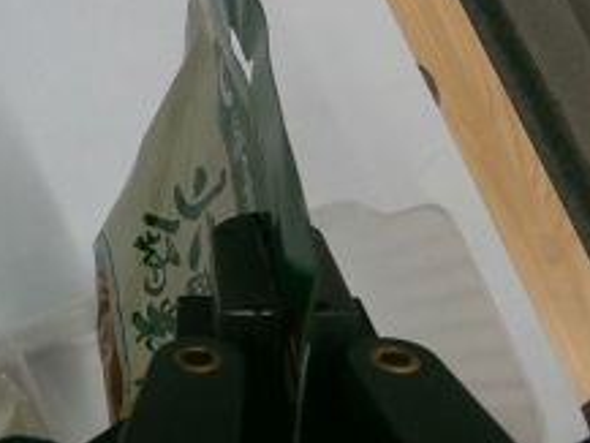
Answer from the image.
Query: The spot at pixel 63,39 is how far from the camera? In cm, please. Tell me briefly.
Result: 31 cm from the camera.
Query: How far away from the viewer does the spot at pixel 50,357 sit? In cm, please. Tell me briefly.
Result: Looks like 27 cm.
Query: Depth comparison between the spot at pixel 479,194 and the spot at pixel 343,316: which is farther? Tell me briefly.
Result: Probably the spot at pixel 479,194.
